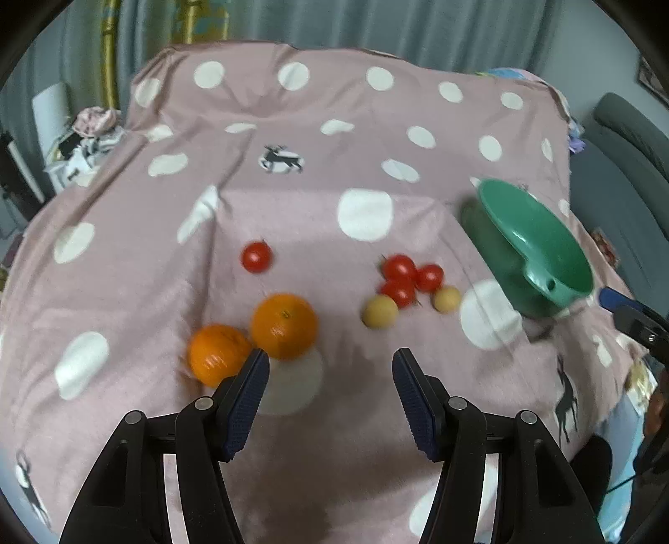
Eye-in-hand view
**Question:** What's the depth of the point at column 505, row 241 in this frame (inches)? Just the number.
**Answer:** 8.3

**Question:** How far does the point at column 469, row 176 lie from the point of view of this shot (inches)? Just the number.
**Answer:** 18.0

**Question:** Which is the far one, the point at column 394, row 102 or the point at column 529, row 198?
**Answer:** point at column 394, row 102

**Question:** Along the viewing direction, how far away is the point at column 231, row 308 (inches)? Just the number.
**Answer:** 7.7

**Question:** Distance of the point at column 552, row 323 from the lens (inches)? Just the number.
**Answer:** 9.4

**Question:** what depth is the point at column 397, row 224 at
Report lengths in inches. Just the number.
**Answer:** 11.6

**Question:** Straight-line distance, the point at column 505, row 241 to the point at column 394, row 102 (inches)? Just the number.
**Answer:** 18.6

